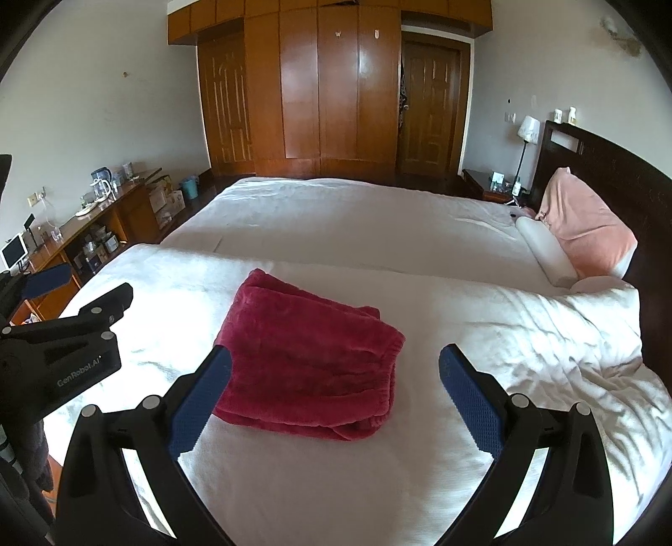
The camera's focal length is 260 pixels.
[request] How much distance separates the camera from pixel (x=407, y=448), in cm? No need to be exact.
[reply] About 34 cm.
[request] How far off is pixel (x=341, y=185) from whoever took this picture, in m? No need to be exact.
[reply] Roughly 1.48 m.
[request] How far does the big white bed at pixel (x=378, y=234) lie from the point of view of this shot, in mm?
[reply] The depth is 1059 mm.
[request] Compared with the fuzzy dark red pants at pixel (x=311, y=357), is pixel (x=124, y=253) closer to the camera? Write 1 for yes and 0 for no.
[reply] 0
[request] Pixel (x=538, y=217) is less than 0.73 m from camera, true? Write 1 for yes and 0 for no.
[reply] 0
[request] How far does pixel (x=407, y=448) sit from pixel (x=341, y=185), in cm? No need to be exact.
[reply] Best guess: 141 cm.
